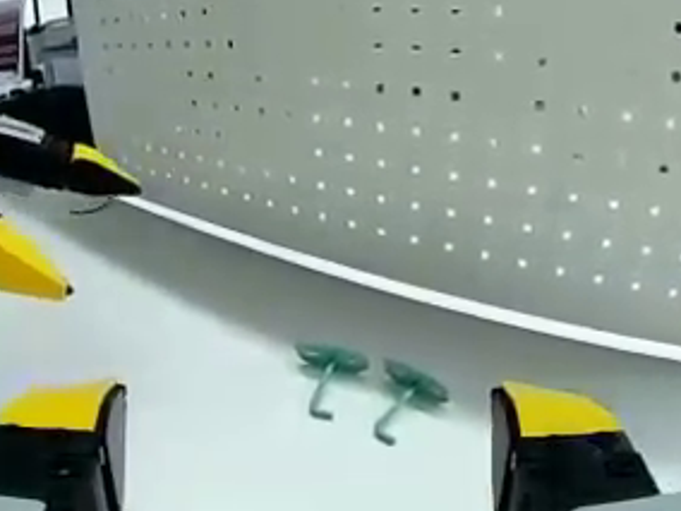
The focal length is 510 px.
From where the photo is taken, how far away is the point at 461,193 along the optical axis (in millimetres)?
317

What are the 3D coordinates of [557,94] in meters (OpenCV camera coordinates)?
(0.123, -0.084, 0.254)

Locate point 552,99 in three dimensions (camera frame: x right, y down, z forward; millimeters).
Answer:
(120, -82, 257)

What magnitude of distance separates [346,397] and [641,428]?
6.96 inches

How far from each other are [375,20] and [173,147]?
0.245m

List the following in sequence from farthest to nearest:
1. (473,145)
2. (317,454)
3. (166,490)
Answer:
(473,145), (317,454), (166,490)

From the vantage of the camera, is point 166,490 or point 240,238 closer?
point 166,490

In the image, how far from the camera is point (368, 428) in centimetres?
27.4

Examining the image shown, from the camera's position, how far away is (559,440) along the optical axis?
0.086m

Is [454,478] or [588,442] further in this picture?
[454,478]

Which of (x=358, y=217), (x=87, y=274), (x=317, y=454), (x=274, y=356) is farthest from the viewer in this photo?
(x=87, y=274)

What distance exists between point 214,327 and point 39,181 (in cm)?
15.7

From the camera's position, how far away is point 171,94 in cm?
42.0

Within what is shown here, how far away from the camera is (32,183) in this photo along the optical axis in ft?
0.875

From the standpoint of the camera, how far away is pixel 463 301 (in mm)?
356

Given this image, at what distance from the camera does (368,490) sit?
237 mm

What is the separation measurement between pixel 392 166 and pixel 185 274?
0.649 ft

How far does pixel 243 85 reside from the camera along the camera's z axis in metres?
0.369

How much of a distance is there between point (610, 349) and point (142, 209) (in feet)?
1.531

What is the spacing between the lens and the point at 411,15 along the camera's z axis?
275 mm

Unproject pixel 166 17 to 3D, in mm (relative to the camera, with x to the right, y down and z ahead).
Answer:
(-149, -199, 381)

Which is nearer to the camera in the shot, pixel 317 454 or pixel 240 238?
pixel 317 454

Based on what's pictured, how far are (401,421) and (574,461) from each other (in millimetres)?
205
